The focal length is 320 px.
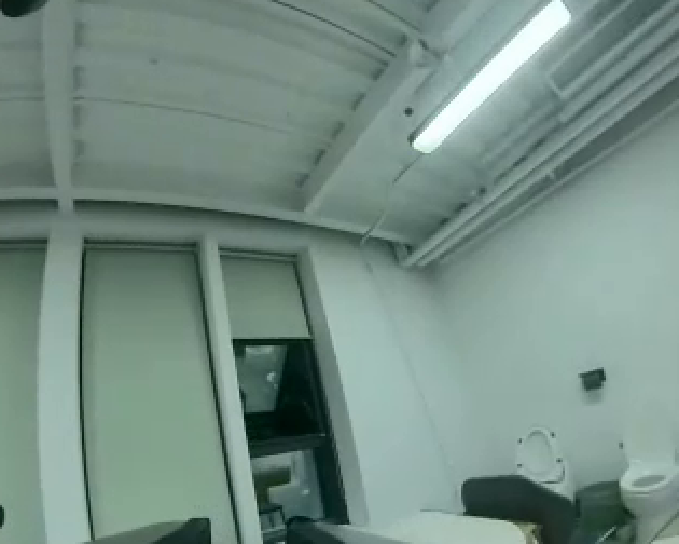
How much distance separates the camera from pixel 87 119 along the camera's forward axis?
58.89 inches

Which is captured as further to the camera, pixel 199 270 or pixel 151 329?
pixel 199 270

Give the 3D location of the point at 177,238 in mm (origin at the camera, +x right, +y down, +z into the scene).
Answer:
(-1114, -277, 2149)

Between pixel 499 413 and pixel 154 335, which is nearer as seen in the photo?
pixel 154 335

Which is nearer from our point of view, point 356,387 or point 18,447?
point 18,447

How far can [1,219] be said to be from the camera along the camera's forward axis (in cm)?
138.7

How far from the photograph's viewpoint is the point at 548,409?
2.416m

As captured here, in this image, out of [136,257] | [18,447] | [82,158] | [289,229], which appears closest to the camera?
[18,447]

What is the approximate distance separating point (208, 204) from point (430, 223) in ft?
7.090

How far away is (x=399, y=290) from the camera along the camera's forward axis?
3111 millimetres

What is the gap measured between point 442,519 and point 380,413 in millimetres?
1243

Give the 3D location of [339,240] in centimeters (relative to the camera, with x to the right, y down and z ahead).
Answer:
(0.3, -27.6, 296.8)

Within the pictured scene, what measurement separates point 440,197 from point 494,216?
507mm

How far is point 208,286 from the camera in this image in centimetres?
205.3

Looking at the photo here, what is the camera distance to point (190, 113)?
1.761m

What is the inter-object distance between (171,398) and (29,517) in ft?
3.454

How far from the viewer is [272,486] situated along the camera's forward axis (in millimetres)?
1971

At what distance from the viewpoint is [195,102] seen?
67.65 inches

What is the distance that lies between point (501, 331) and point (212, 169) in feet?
8.809

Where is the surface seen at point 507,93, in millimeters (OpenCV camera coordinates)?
(1191, -1263, 2237)

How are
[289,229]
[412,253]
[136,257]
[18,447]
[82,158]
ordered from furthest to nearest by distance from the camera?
[412,253] > [289,229] > [136,257] > [82,158] > [18,447]

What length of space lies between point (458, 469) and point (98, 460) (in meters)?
2.717

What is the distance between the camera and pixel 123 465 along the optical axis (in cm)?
128.2
